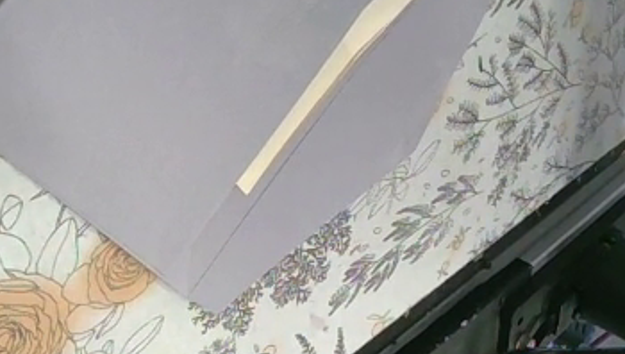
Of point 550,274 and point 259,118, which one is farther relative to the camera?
point 550,274

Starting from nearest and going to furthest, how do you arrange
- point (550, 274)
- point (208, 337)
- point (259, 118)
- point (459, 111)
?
point (259, 118) < point (208, 337) < point (459, 111) < point (550, 274)

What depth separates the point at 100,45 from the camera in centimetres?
21.8

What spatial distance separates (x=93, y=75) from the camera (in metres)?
0.220

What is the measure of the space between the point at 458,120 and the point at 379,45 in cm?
7.4

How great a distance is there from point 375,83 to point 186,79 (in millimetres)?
89

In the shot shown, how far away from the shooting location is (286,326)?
319 mm

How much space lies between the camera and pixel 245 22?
0.250 m

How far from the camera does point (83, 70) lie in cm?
21.7

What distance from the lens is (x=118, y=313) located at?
25.4 centimetres

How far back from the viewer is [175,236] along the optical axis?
261 millimetres

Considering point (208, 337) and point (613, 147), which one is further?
point (613, 147)

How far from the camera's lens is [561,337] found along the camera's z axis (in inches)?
20.89

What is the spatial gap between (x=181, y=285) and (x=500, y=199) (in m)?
0.206

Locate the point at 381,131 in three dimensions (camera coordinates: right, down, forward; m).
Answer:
(0.029, -0.018, 0.317)

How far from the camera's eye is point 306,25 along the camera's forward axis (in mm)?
268

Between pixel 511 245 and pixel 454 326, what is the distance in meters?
0.062

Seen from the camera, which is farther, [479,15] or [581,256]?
[581,256]

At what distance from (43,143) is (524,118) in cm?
25.8

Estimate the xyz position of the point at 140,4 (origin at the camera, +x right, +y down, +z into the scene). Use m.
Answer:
(-0.046, -0.046, 0.222)

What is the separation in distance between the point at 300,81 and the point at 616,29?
0.244 metres

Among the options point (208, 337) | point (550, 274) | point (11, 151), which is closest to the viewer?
point (11, 151)

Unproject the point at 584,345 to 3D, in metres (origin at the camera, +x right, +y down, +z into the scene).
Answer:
(0.209, 0.129, 0.563)
